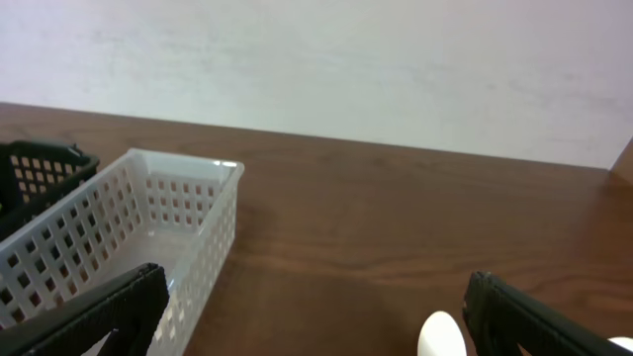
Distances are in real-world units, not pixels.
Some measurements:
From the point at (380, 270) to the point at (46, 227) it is two hundred ninety-four millimetres.
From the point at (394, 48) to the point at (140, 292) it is five hundred forty-five millimetres.
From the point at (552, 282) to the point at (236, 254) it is three hundred forty-one millimetres.
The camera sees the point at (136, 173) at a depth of three hundred twenty-four millimetres.
